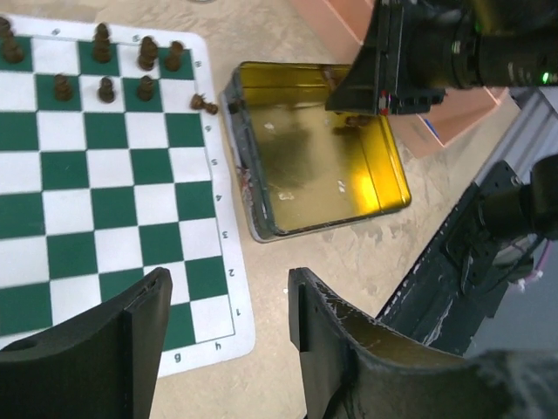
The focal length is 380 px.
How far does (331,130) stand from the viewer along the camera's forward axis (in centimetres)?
44.9

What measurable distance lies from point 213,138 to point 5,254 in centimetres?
21.0

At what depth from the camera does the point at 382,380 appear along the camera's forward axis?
50 millimetres

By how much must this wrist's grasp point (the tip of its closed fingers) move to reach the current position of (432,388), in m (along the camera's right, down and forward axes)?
(0.035, -0.006, -0.103)

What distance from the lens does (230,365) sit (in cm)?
33.7

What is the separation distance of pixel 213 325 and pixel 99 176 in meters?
0.167

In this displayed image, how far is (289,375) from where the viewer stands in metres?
0.360

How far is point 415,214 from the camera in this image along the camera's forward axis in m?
0.484

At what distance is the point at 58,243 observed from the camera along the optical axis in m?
0.295

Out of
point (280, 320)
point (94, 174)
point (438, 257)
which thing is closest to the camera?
point (94, 174)

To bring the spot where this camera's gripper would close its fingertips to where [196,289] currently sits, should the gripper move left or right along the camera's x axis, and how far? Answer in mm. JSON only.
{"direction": "left", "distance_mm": 58}

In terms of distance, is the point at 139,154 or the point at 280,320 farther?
the point at 280,320

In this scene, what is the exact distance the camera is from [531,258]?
1.787 ft

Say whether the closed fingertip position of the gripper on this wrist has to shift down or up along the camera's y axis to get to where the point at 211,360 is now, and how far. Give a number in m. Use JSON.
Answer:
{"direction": "down", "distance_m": 0.108}

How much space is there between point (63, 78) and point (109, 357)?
1.002ft

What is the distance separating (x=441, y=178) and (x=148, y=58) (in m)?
0.398

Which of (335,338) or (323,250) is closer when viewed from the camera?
(335,338)

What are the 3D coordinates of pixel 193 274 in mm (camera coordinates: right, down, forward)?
(-79, 60, 339)

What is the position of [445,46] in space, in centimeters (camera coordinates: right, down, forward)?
(12.1, -11.9, 28.2)

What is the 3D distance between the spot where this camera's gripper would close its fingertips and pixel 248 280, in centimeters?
22.2

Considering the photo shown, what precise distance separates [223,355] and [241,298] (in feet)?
0.175

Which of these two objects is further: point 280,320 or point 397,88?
point 280,320

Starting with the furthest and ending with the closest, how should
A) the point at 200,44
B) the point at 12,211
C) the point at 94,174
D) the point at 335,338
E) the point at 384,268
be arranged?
the point at 384,268, the point at 200,44, the point at 94,174, the point at 12,211, the point at 335,338

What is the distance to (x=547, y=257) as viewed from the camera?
1.862 ft

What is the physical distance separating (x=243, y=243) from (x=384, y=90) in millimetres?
189

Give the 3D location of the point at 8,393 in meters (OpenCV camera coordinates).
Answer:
(-0.035, 0.024, 0.045)

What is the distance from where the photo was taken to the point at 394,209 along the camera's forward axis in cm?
40.3
